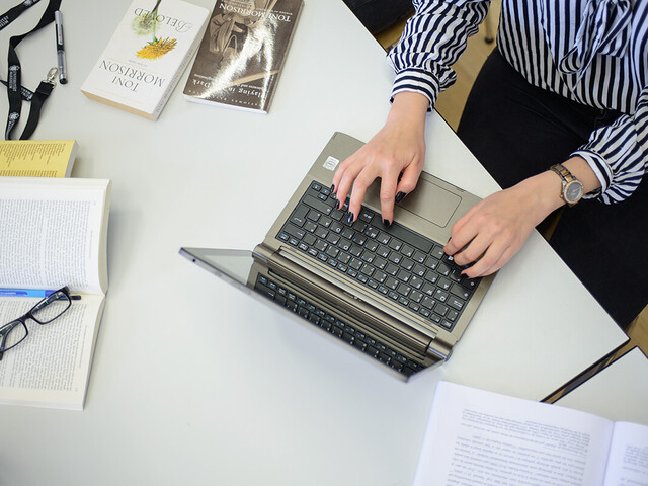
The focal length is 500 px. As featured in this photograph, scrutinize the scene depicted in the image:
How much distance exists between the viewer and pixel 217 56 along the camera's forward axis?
0.92 metres

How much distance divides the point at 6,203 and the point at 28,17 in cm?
46

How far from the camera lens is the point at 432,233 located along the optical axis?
0.73m

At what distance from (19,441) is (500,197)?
0.80m

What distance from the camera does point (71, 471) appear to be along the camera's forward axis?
71 cm

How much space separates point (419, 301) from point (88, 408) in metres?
0.51

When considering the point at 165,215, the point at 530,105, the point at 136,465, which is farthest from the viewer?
the point at 530,105

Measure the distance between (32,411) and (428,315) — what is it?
1.97ft

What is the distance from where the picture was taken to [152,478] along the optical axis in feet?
2.28

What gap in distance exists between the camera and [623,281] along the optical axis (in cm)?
96

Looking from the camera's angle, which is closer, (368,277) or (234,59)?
(368,277)

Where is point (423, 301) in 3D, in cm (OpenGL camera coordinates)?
(14, -8, -69)

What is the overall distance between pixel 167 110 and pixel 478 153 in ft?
2.09

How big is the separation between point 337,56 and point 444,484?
724mm

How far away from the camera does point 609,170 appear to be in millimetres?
771

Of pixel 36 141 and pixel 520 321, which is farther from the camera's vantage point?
pixel 36 141

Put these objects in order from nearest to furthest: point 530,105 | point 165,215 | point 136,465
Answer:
1. point 136,465
2. point 165,215
3. point 530,105

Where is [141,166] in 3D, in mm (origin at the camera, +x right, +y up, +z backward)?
(-320, 134, -874)

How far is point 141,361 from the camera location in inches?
29.4

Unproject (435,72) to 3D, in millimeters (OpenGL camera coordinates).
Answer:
(194, 295, -860)

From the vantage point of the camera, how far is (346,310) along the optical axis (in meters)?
0.71

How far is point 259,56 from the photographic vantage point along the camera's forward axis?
913 millimetres
